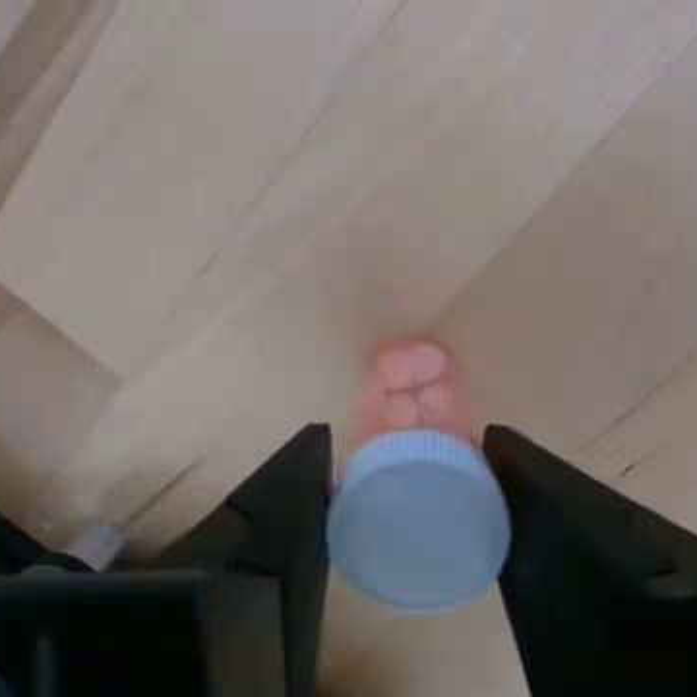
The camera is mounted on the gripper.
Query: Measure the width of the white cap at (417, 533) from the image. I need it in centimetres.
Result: 2.6
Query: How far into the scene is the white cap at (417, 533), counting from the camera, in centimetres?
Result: 8.9
